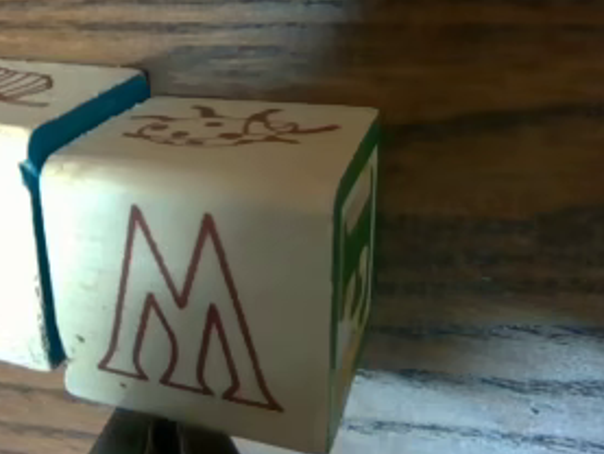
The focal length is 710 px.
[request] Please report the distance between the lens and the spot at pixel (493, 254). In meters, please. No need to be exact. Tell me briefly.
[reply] The camera is 0.09 metres from the spot at pixel (493, 254).
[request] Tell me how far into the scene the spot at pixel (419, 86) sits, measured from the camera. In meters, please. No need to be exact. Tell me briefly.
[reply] About 0.09 metres.
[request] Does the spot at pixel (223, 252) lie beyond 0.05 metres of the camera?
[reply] Yes.
